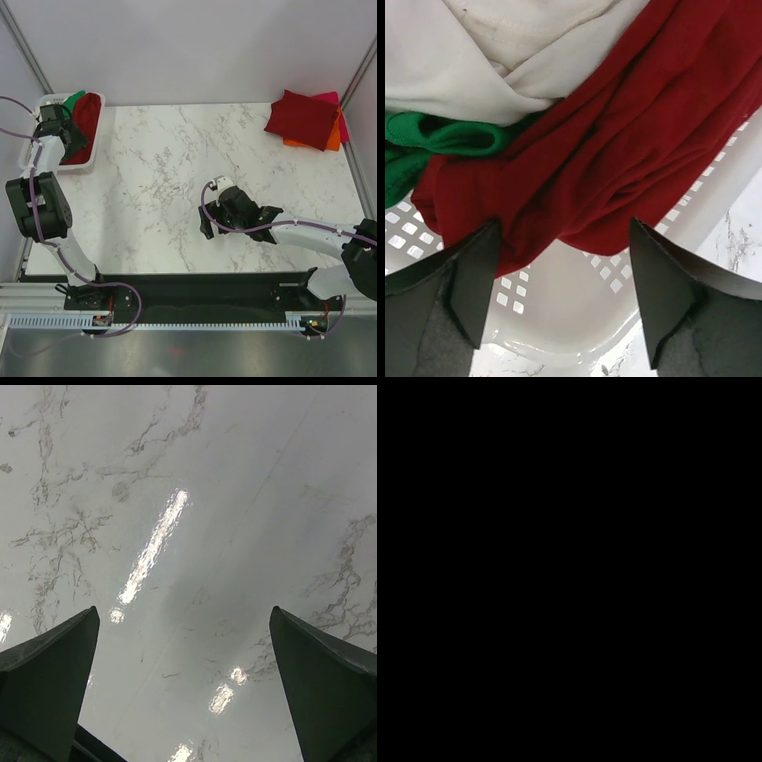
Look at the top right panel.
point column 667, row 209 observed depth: 17.1 cm
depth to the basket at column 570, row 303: 18.2 cm
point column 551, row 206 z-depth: 14.0 cm
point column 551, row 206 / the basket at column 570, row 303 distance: 7.4 cm
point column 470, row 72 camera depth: 11.0 cm
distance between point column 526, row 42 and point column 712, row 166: 11.7 cm
